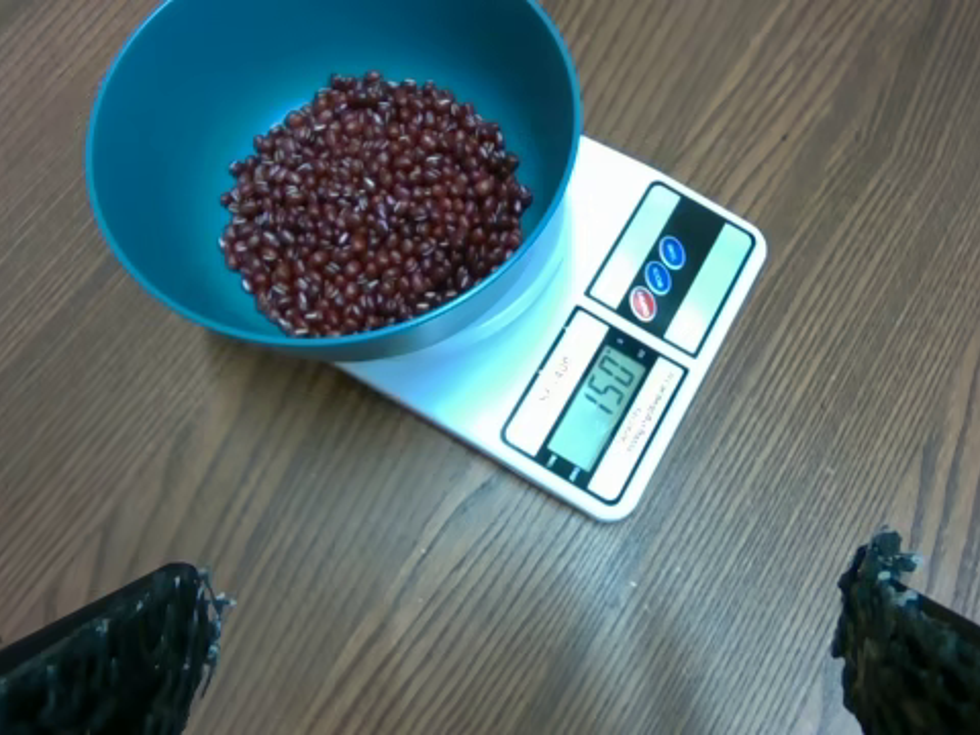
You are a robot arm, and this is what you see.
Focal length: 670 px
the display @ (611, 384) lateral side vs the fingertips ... right
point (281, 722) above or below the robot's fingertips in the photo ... below
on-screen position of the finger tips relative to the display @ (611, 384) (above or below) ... below
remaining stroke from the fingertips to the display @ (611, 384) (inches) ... 7
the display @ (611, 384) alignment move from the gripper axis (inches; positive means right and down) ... [1, 2]
